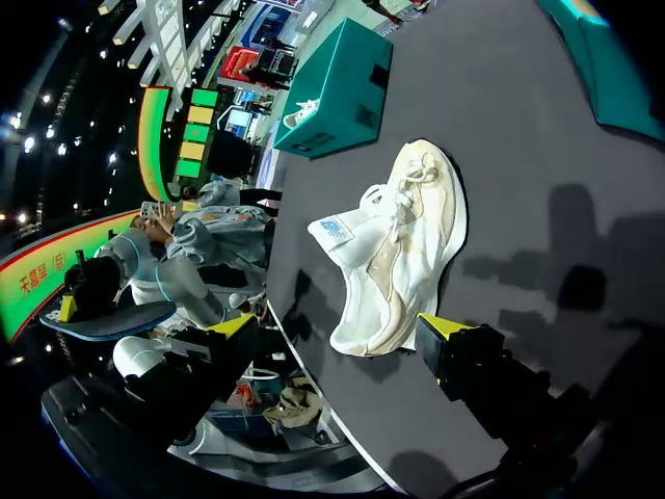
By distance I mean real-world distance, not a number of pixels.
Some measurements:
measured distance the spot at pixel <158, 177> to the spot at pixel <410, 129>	768 centimeters
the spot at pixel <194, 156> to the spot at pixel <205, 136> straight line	71 centimeters
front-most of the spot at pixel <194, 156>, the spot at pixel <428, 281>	the spot at pixel <428, 281>
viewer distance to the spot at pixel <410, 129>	33 centimeters
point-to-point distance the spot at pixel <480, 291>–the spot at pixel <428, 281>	7 centimeters
